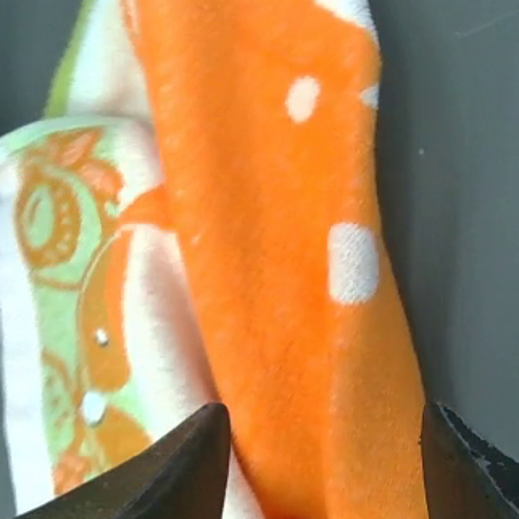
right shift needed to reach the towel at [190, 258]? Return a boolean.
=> false
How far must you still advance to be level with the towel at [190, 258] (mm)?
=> To be level with the towel at [190, 258], the gripper must still advance 78 mm.
